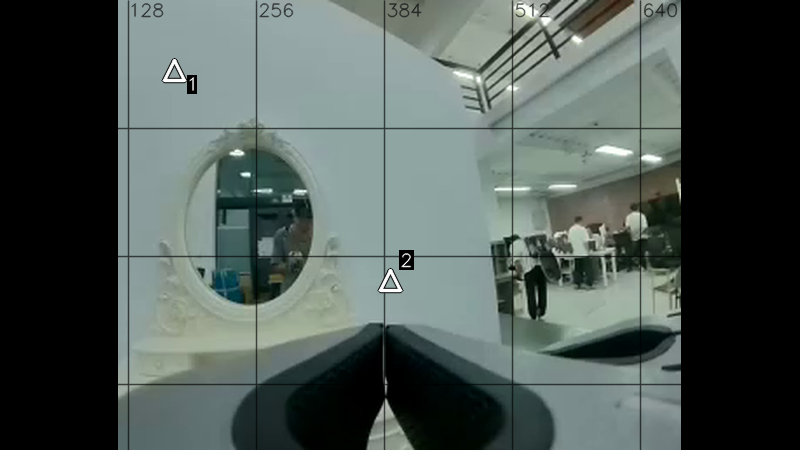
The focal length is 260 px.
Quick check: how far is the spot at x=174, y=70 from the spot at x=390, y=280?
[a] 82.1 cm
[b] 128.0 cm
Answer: [b]
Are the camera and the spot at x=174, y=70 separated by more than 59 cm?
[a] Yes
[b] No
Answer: [a]
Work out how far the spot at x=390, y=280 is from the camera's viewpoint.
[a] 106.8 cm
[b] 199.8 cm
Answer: [a]
